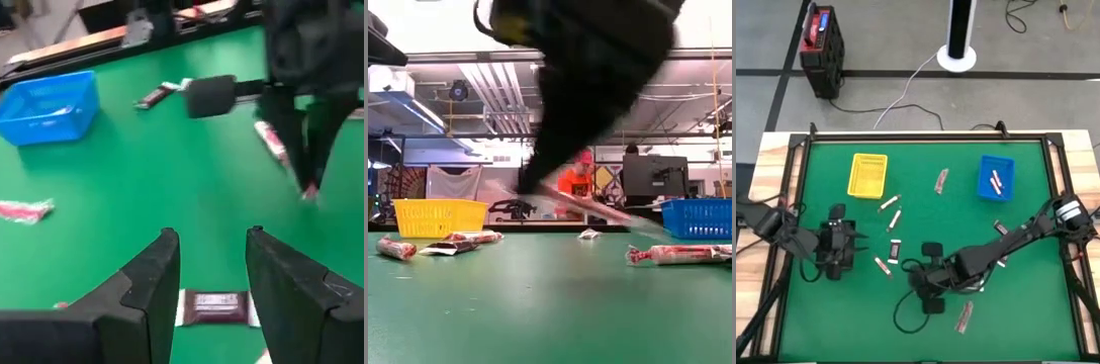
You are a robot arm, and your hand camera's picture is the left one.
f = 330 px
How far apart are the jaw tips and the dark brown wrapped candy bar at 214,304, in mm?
Approx. 178 mm.
